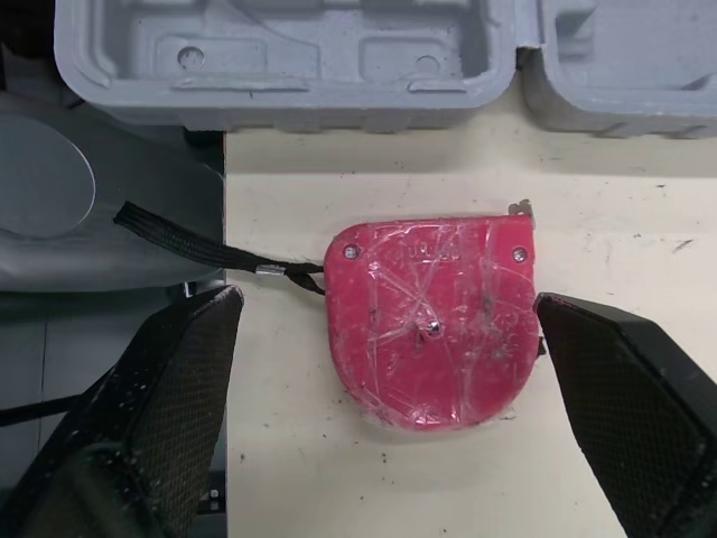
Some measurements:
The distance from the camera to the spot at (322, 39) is 12.7 cm.
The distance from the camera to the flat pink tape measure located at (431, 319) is 11.2 cm.
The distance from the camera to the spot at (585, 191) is 13.8 cm.
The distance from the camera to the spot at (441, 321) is 11.2 cm.
